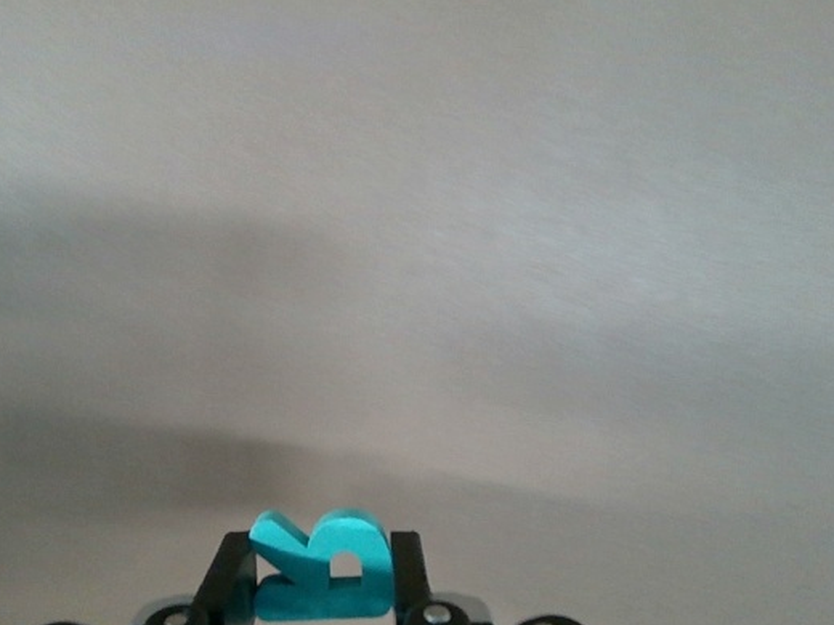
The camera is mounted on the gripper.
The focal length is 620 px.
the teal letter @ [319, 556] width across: 3cm.
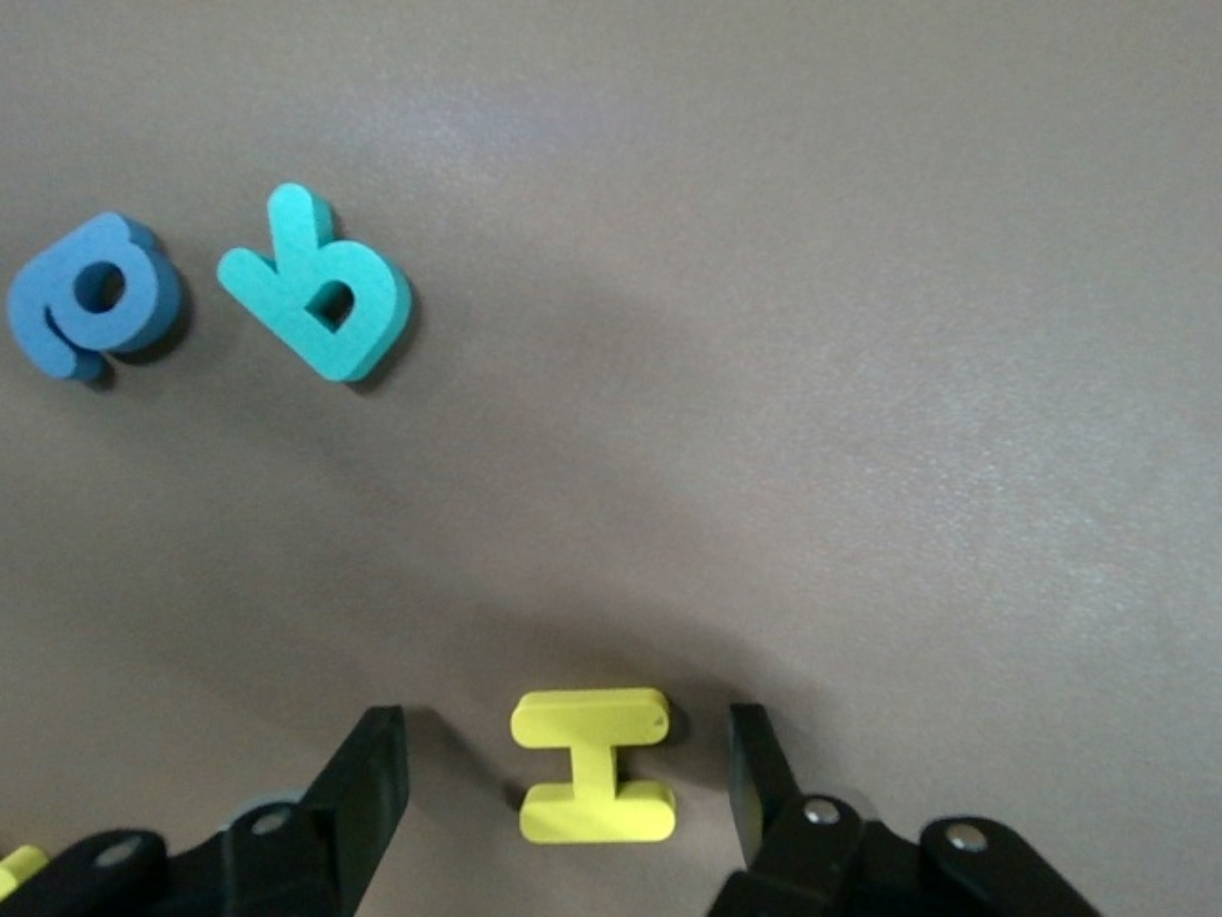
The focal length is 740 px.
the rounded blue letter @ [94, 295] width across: 3cm.
